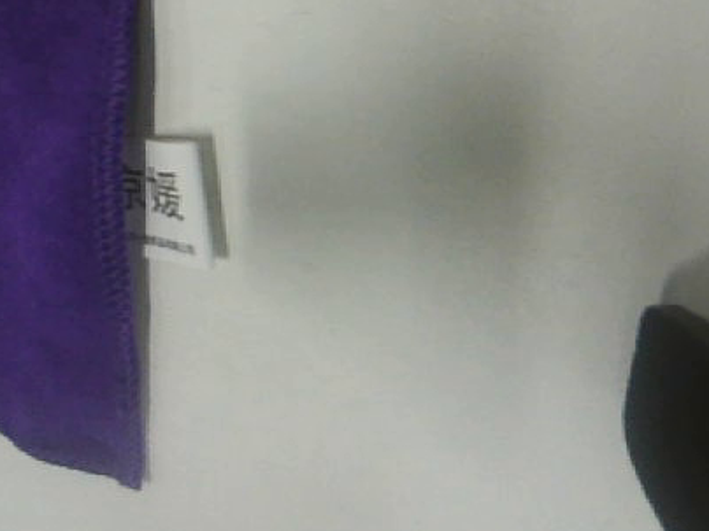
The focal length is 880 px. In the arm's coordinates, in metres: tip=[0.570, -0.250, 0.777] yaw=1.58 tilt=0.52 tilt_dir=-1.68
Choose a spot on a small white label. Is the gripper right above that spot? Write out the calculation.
Small white label: pixel (167, 202)
Going straight down, the gripper lands at: (369, 306)
Error right in the image ≈ -0.038 m
Error up in the image ≈ 0.010 m
Image right, in the arm's axes = (cos(yaw), sin(yaw)) = (cos(1.58), sin(1.58)) = (-0.009, 1.000)
Image up, in the arm's axes = (-sin(yaw), cos(yaw)) = (-1.000, -0.009)
Move = error right * image right + error up * image up = -0.038 * (-0.009, 1.000) + 0.010 * (-1.000, -0.009) = (-0.010, -0.038) m
New position = tip + move = (0.570, -0.250) + (-0.010, -0.038) = (0.560, -0.288) m
Length of the move = sqrt((-0.010)^2 + (-0.038)^2) = 0.039 m
Lined up (within 0.02 m)? 0.039 >= 0.02, so no
